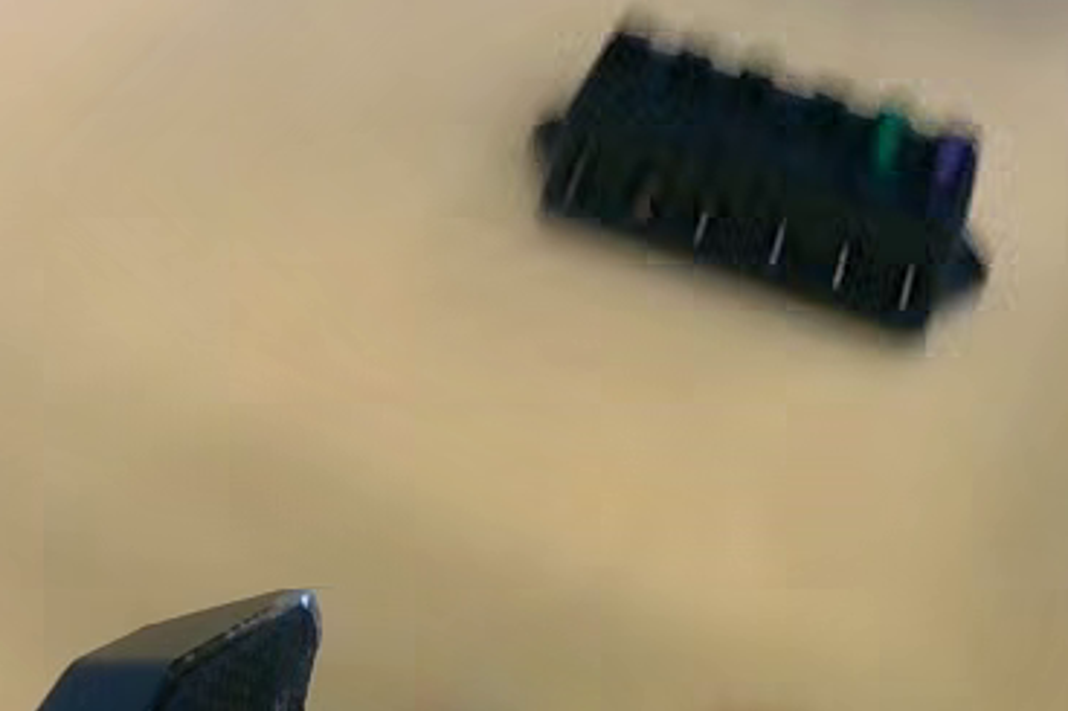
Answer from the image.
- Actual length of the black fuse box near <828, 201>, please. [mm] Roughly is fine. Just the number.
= 93
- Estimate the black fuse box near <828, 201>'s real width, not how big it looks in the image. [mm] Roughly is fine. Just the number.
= 43
